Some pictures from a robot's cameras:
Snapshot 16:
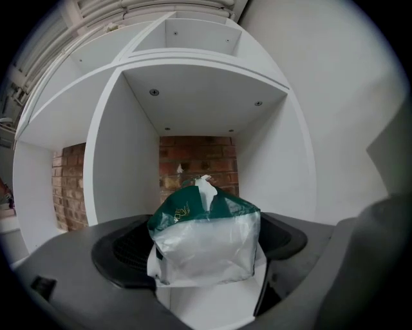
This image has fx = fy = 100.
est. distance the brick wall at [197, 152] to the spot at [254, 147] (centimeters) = 23
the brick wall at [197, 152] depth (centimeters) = 40
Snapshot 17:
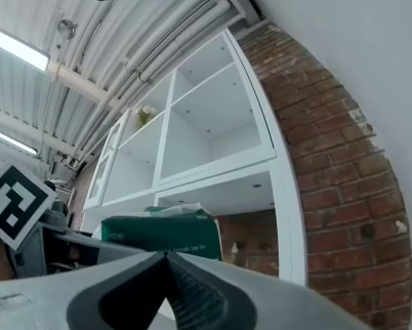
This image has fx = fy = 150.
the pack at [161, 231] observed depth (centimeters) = 16
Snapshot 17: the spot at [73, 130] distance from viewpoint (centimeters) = 234
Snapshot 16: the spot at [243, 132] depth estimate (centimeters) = 28
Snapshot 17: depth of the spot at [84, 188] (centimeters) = 228
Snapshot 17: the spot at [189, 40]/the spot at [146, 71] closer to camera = spot at [189, 40]
